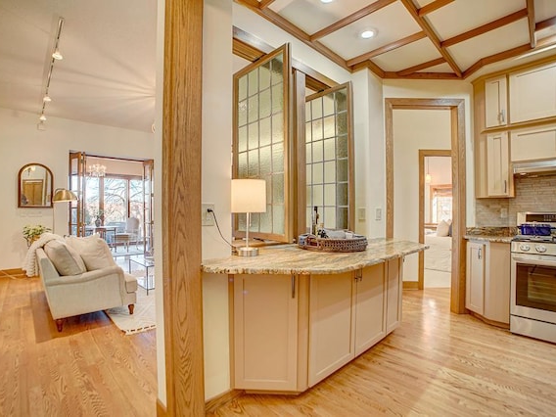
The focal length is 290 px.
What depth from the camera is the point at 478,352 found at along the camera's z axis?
2.59 m

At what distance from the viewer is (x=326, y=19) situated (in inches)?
102

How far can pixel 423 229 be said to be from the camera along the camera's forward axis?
15.8 ft

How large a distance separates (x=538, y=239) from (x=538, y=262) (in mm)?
224

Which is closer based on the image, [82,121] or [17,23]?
[17,23]

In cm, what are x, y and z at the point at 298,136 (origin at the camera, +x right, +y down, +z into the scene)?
(17, -64, 259)

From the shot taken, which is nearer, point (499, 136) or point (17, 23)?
point (17, 23)

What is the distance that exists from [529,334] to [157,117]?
377cm

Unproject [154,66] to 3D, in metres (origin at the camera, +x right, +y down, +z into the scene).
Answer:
(-1.60, -1.84, 3.71)

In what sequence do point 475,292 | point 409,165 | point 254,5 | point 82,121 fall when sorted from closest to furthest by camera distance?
point 254,5 < point 475,292 < point 409,165 < point 82,121

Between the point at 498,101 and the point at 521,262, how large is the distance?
1818 mm

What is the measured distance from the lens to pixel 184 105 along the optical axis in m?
1.57

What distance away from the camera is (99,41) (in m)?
3.10

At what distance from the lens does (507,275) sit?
3044 millimetres

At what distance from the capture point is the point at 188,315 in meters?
1.58

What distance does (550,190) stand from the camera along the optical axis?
3252 millimetres

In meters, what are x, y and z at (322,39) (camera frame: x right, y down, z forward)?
(0.44, -1.67, 2.90)

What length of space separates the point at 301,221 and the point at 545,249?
7.49 ft

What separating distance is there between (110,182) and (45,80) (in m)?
5.90

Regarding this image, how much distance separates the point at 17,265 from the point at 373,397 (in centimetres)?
631

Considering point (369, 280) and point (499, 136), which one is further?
point (499, 136)

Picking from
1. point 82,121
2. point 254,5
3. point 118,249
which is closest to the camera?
point 254,5

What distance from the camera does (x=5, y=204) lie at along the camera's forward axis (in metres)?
5.10
